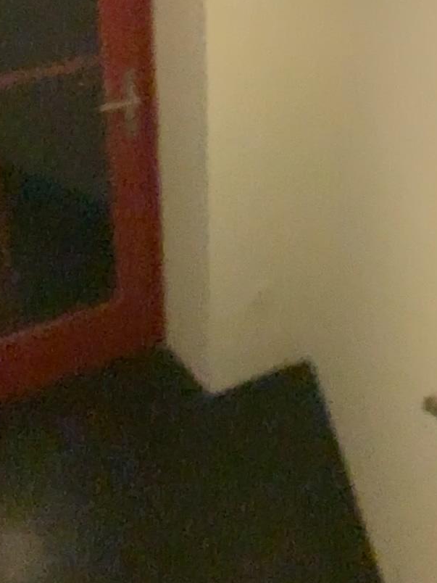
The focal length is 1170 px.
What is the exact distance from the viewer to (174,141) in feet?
11.2

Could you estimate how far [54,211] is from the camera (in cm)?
456

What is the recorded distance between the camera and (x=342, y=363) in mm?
3499

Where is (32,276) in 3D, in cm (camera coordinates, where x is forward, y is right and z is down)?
(437, -69, -6)

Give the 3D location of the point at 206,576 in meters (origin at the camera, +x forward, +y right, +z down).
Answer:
(3.25, -0.03, 0.78)

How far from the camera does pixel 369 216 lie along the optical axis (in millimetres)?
3047

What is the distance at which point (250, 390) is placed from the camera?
390 cm

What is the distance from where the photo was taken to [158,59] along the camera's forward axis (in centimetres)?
339

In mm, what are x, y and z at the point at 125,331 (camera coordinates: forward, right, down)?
(3961, -314, 133)

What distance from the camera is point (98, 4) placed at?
3.44m

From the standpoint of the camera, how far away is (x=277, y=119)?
3.44m

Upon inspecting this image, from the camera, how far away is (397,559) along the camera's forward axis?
123 inches
